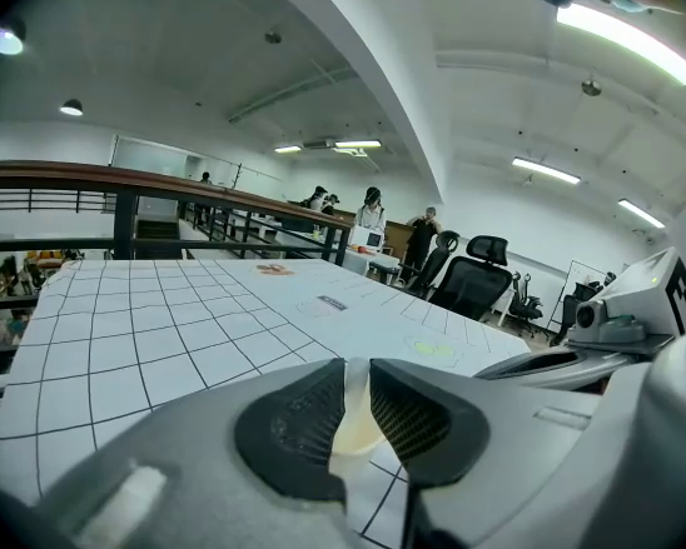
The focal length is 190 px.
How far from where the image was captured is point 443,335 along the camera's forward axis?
0.45m

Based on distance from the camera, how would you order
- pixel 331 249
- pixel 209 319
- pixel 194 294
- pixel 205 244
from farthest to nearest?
1. pixel 331 249
2. pixel 205 244
3. pixel 194 294
4. pixel 209 319

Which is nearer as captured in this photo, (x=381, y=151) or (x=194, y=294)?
(x=194, y=294)

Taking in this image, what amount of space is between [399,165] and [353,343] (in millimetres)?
5072

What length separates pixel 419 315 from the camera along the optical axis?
55.9cm

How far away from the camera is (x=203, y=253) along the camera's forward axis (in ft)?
9.21

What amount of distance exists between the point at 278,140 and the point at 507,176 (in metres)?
6.47

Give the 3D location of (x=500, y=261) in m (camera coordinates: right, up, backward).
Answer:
(0.966, 0.072, -0.956)

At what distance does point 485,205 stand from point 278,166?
626.3cm

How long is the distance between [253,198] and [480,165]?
477.1cm

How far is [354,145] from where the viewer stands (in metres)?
3.68

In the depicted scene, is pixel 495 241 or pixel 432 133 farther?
pixel 432 133

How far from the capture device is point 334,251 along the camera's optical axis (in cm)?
138.8

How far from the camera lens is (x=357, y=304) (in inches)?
21.06

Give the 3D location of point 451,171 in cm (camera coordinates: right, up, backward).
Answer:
(249.4, 238.4, -366.7)

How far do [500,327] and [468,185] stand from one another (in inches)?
120.42

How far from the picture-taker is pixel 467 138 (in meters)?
2.64

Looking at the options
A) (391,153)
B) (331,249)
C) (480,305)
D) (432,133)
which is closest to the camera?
(480,305)

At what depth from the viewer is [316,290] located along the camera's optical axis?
55.5cm

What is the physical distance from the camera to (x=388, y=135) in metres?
3.66

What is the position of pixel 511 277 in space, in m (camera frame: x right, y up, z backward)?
(0.961, -0.021, -0.861)

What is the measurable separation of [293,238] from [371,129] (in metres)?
3.57

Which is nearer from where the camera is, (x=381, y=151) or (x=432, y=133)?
(x=432, y=133)
